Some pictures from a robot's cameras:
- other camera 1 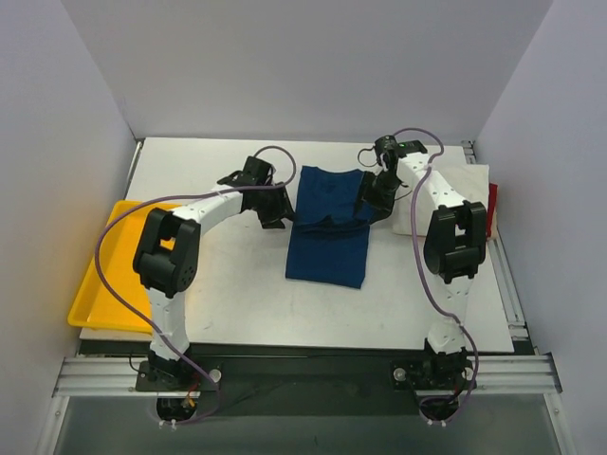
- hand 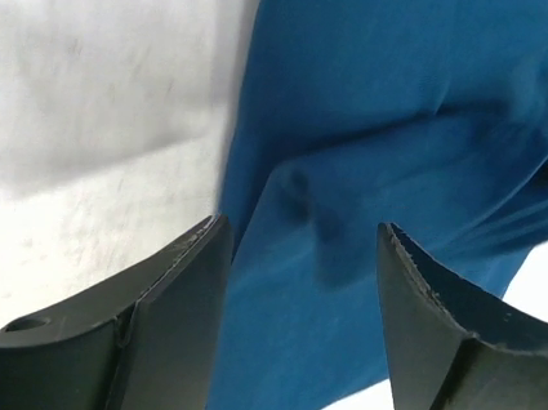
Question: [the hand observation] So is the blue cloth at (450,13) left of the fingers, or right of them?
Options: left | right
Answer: right

